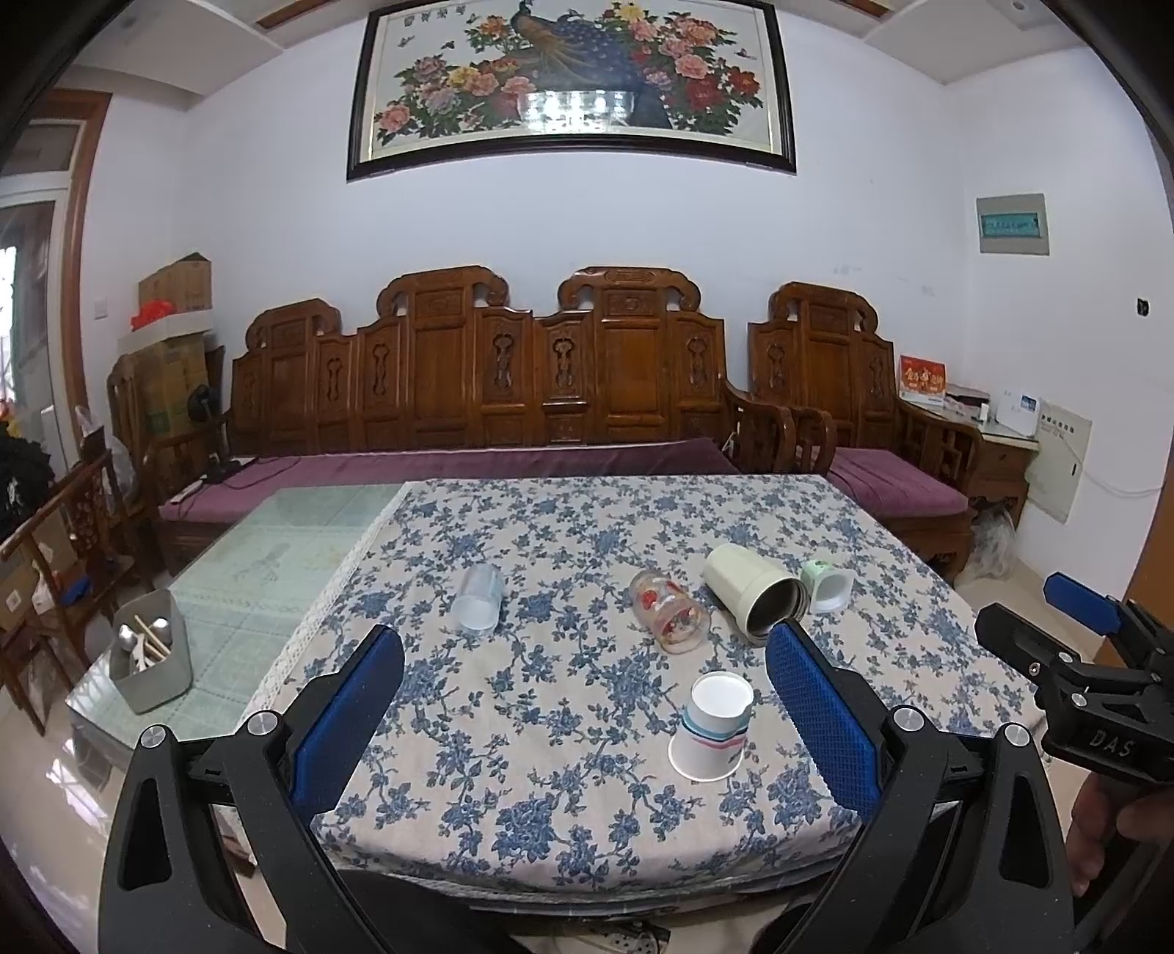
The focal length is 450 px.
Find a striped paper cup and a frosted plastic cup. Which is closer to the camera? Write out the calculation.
Striped paper cup: at (711, 727), depth ≈ 31.4 cm
Frosted plastic cup: at (478, 597), depth ≈ 51.5 cm
Compare the depths: 31.4 < 51.5
Answer: striped paper cup
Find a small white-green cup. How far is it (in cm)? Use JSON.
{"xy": [826, 585], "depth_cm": 53.7}
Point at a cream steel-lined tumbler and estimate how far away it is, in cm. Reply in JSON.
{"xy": [753, 594], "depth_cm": 47.1}
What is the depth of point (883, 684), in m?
0.408
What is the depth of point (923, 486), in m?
1.165
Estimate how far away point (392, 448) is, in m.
1.631
